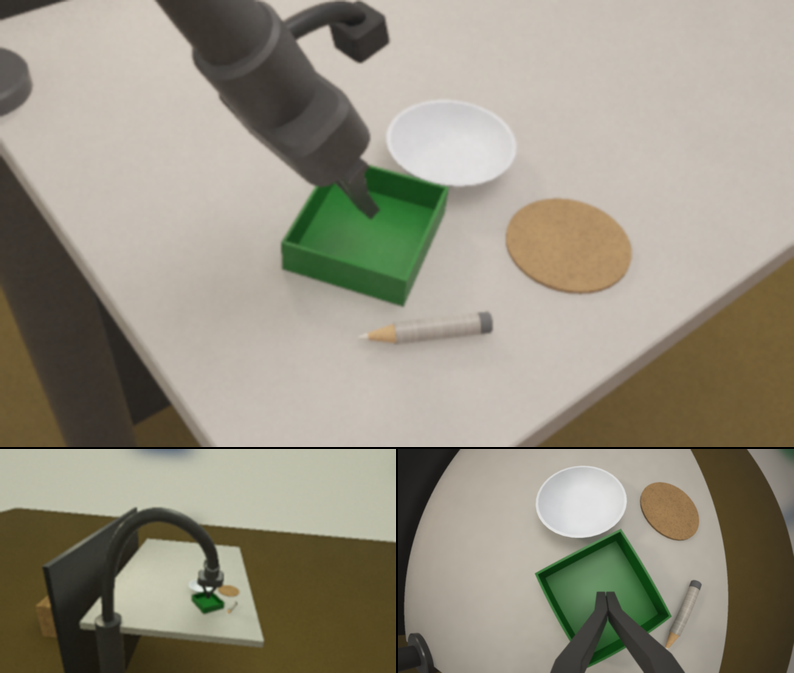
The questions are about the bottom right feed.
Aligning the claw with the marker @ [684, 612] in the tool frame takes 0.094 m to the right and 0.032 m down.
